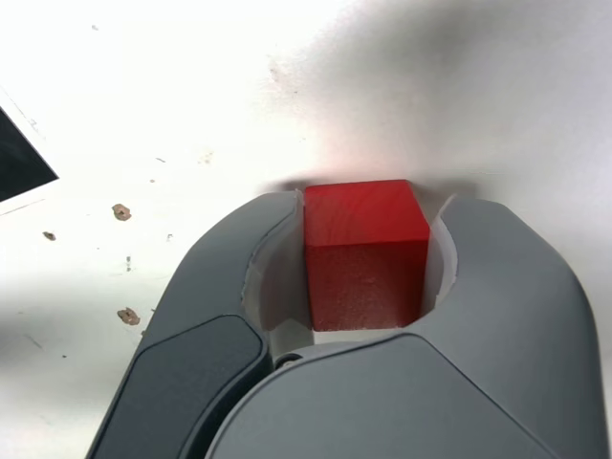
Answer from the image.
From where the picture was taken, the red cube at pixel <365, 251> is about 11.4 centimetres away.
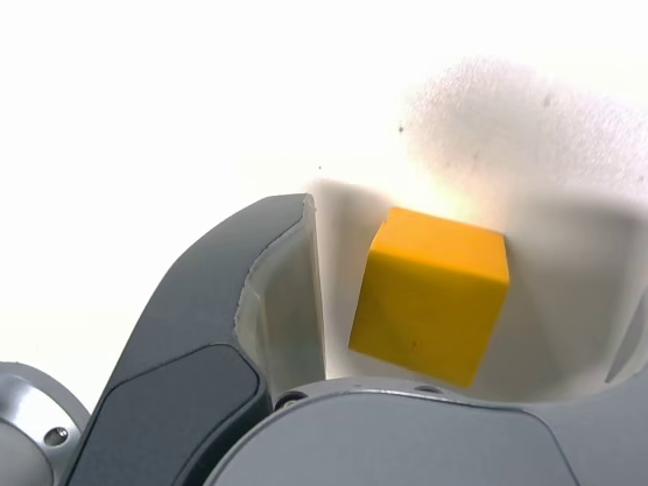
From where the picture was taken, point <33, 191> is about 22.5 centimetres away.
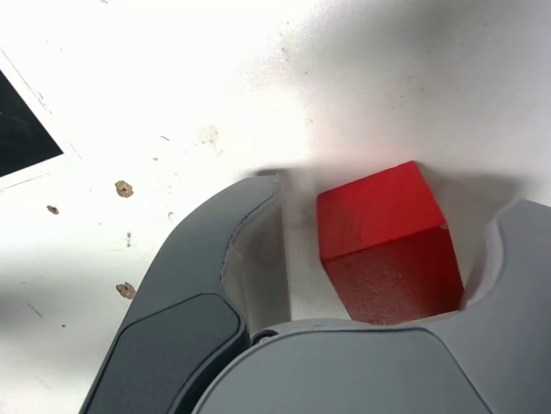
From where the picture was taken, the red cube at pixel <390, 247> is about 10.8 centimetres away.
